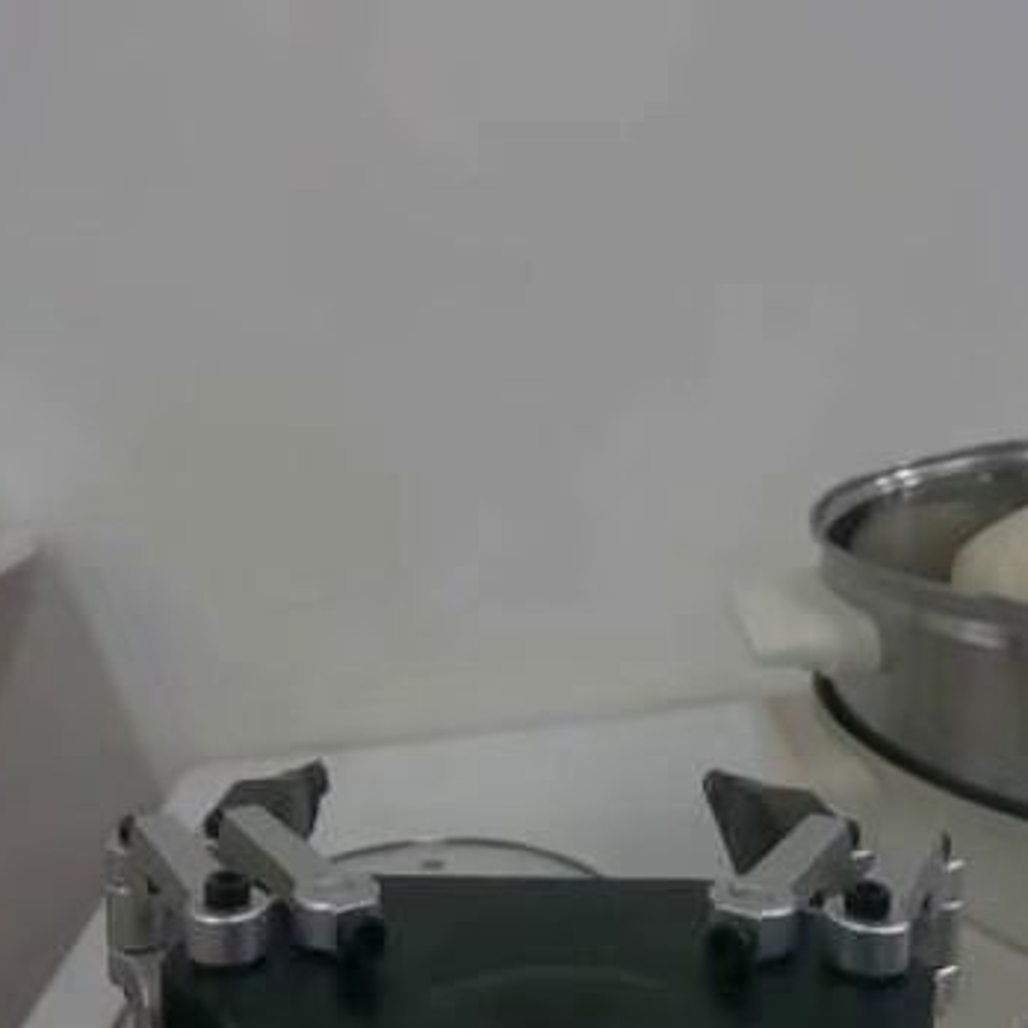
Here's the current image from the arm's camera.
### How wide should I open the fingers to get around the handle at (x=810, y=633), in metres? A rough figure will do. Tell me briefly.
The real width of the handle at (x=810, y=633) is roughly 0.04 m.

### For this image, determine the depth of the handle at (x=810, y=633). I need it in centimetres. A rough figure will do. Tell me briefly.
The distance between the lens and the handle at (x=810, y=633) is 36 cm.

